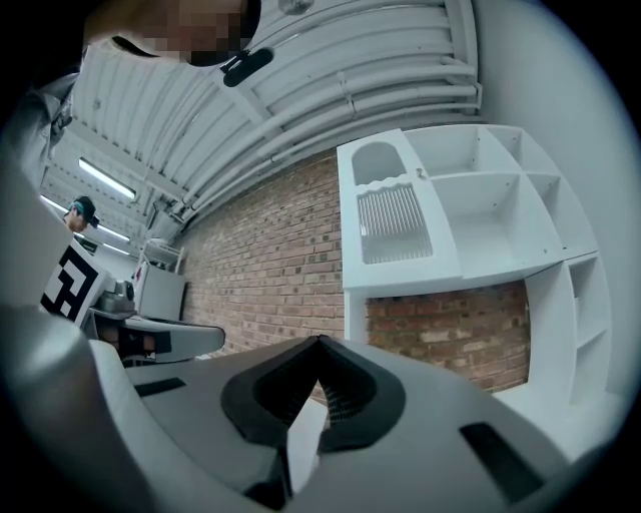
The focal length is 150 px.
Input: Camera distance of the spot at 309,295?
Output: 31 in, roughly.
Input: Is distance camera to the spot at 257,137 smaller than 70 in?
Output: yep
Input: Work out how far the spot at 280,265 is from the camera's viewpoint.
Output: The depth is 38 in.
